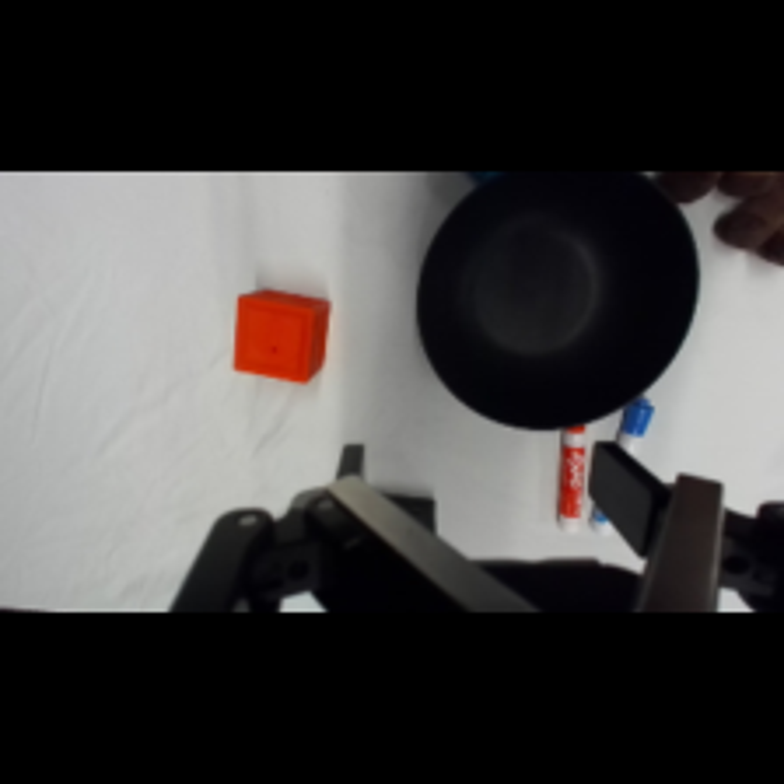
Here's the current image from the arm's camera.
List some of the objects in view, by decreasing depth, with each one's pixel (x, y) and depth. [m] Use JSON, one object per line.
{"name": "red marker", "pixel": [572, 477], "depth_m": 0.355}
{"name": "blue marker", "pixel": [638, 418], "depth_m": 0.332}
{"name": "black bowl", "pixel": [551, 302], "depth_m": 0.327}
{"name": "red cube", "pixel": [281, 334], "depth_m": 0.302}

